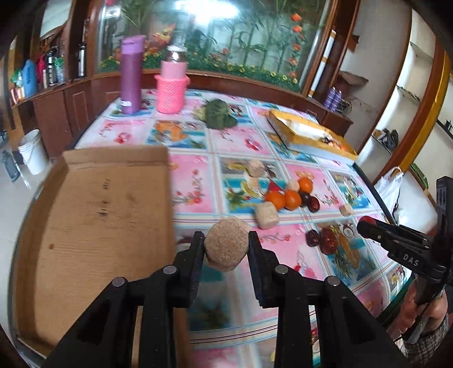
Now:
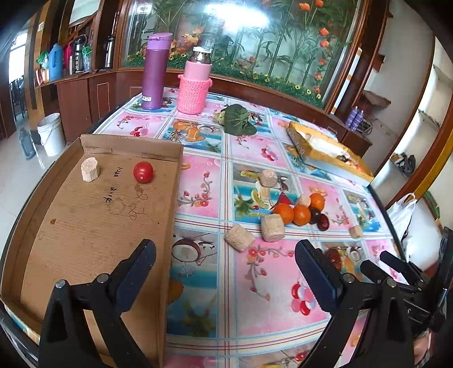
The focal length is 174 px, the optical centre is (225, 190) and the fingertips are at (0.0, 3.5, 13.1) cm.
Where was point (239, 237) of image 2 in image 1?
[236, 229]
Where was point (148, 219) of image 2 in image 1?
[145, 226]
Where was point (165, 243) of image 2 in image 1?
[166, 247]
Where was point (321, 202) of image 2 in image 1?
[309, 185]
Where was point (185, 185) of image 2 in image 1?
[177, 185]
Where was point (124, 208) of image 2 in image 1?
[120, 220]
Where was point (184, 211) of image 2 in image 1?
[179, 210]
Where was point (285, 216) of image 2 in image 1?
[277, 202]
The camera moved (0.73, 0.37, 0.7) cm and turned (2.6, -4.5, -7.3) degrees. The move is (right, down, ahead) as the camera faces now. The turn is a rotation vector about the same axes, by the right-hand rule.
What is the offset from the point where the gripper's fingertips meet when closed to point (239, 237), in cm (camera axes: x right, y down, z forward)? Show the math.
In image 1: (236, 229)
Lens distortion: small
Corrected for the turn = (236, 229) rotated by (-2.6, 4.5, 7.3) degrees = (244, 240)
Parallax in x = 244 − 239 = 5 px, too small to triangulate
Estimated depth ≈ 19.2 cm
Right of the camera ≈ 1.5 cm
Down from the camera ≈ 5.4 cm
Offset = (right, down, depth) − fingertips = (1.5, 5.4, 19.2) − (0.0, 3.5, 13.1) = (1.5, 1.9, 6.1) cm
Between the fingers? no
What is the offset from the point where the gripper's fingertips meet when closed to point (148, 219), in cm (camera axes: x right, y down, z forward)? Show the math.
In image 1: (145, 226)
Lens distortion: small
Corrected for the turn = (145, 226) rotated by (-2.6, 4.5, 7.3) degrees = (156, 224)
Parallax in x = 156 − 148 = 8 px, too small to triangulate
Estimated depth ≈ 19.8 cm
Right of the camera ≈ -9.6 cm
Down from the camera ≈ 3.6 cm
Offset = (right, down, depth) − fingertips = (-9.6, 3.6, 19.8) − (0.0, 3.5, 13.1) = (-9.6, 0.1, 6.7) cm
Between the fingers? no
